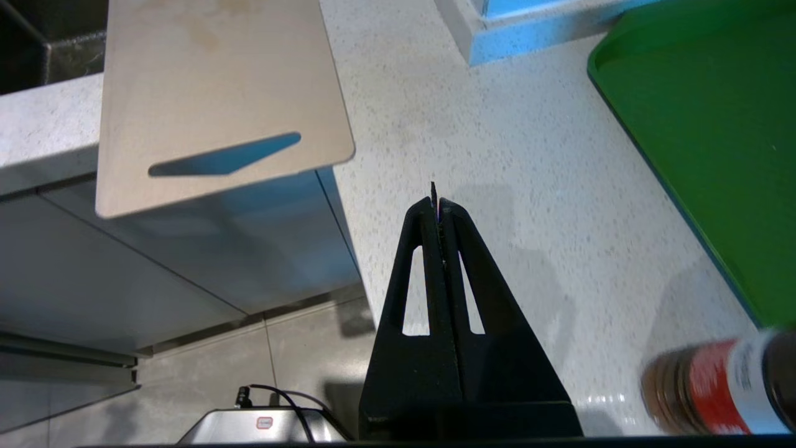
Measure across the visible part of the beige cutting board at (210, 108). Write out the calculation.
Actual size ≈ 26.6 cm
Endpoints: (102, 108), (344, 108)
Apparent size = 344 − 102 = 242 px
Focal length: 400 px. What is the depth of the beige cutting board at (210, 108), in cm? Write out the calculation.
Distance = focal length × actual size ÷ apparent size = 400 × 26.6 ÷ 242 = 44.0 cm
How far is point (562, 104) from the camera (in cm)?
41.4
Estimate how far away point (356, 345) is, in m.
1.12
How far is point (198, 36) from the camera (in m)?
0.47
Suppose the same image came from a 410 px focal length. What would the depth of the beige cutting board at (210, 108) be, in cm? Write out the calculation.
Distance = focal length × actual size ÷ apparent size = 410 × 26.6 ÷ 242 = 45.1 cm
